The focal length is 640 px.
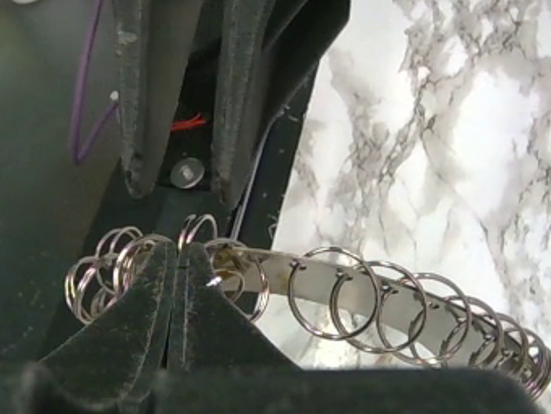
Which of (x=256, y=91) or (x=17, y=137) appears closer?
(x=256, y=91)

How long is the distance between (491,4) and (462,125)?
0.427 ft

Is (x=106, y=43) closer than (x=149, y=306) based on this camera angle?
No

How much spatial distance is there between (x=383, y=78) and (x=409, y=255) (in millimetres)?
165

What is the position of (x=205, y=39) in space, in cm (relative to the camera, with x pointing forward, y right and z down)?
(48.8, -5.5, -13.0)

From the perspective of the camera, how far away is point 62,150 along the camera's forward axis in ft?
1.95

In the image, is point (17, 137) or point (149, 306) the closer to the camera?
point (149, 306)

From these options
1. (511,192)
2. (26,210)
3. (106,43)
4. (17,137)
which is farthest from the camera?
(106,43)

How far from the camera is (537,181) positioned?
0.45m

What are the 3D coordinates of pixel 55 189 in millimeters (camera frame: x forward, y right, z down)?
(570, -203, -16)

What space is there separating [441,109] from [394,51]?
78 millimetres

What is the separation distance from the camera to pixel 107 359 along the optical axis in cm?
8.0

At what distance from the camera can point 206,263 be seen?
0.411 feet

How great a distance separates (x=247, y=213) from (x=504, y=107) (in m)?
0.21

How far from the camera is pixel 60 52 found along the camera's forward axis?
0.68 metres

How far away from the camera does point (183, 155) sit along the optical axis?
539mm

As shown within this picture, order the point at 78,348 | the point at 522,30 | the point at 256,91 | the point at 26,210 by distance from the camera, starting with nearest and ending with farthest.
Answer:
the point at 78,348, the point at 256,91, the point at 522,30, the point at 26,210

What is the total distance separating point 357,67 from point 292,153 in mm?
99

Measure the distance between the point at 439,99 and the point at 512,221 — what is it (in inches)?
4.69

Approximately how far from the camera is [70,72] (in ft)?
2.15

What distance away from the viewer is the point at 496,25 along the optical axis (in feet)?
1.74

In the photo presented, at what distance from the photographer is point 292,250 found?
471 millimetres

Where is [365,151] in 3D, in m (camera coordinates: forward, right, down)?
(0.500, 0.068, -0.043)
